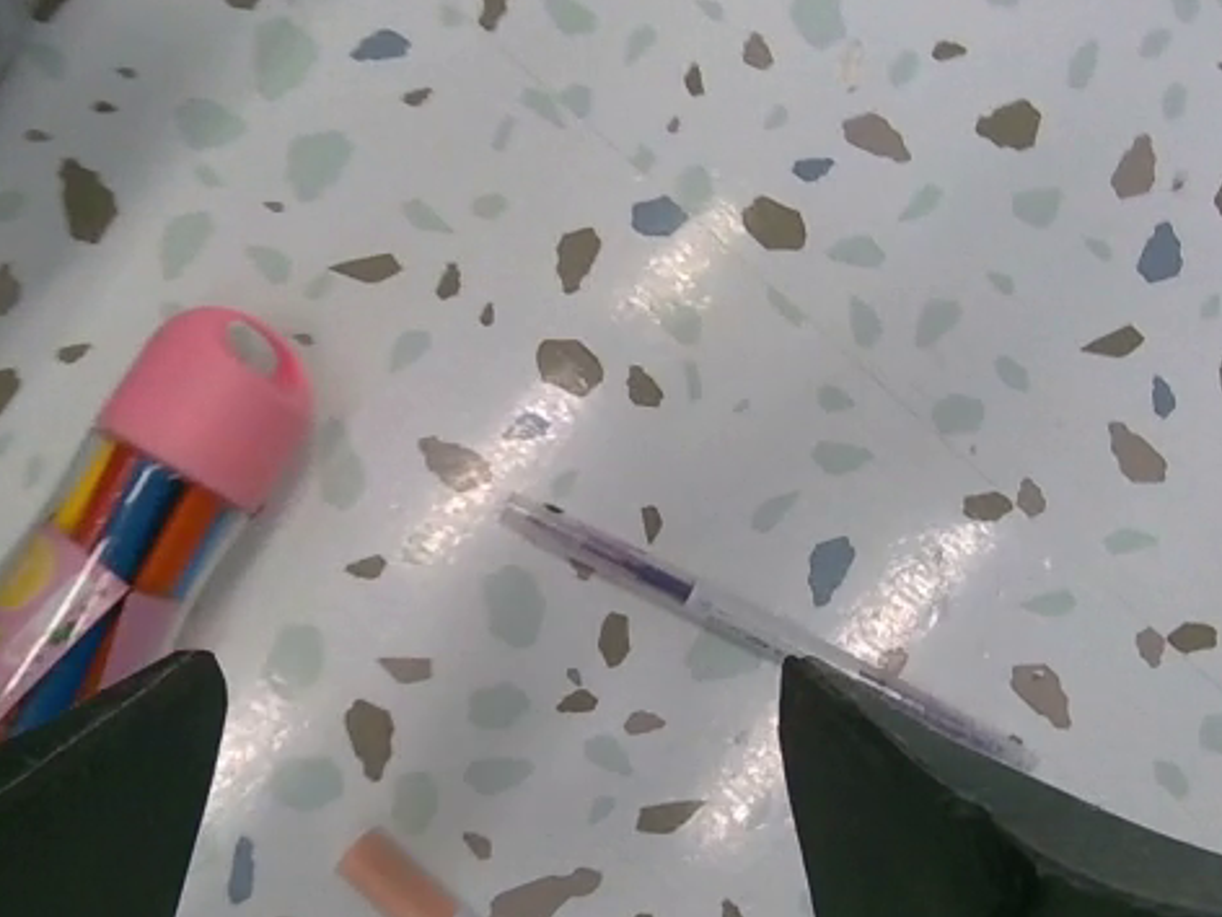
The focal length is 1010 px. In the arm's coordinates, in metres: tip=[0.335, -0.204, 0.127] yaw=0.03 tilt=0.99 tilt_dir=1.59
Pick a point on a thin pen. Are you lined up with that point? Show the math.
Thin pen: pixel (744, 622)
Going straight down, the gripper lands at: (508, 669)
Gap right in the image ≈ 0.062 m
Gap up in the image ≈ 0.012 m
Image right, in the arm's axes = (cos(yaw), sin(yaw)) = (cos(0.03), sin(0.03)) = (1.000, 0.030)
Image up, in the arm's axes = (-sin(yaw), cos(yaw)) = (-0.030, 1.000)
Move = gap right · image right + gap up · image up = 0.062 · (1.000, 0.030) + 0.012 · (-0.030, 1.000) = (0.062, 0.014) m
New position = tip + move = (0.335, -0.204) + (0.062, 0.014) = (0.397, -0.190) m
Length of the move = √(0.062² + 0.014²) = 0.064 m
Lined up (within 0.02 m)? 0.064 ≥ 0.02, so no
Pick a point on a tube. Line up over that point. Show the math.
Tube: pixel (122, 542)
Going straight down, the gripper lands at: (508, 669)
Gap right in the image ≈ -0.085 m
Gap up in the image ≈ 0.029 m
Image right, in the arm's axes = (cos(yaw), sin(yaw)) = (cos(0.03), sin(0.03)) = (1.000, 0.030)
Image up, in the arm's axes = (-sin(yaw), cos(yaw)) = (-0.030, 1.000)
Move = gap right · image right + gap up · image up = -0.085 · (1.000, 0.030) + 0.029 · (-0.030, 1.000) = (-0.086, 0.026) m
New position = tip + move = (0.335, -0.204) + (-0.086, 0.026) = (0.249, -0.178) m
Length of the move = √((-0.086)² + 0.026²) = 0.090 m
Already lined up (within 0.02 m)? 0.090 ≥ 0.02, so no
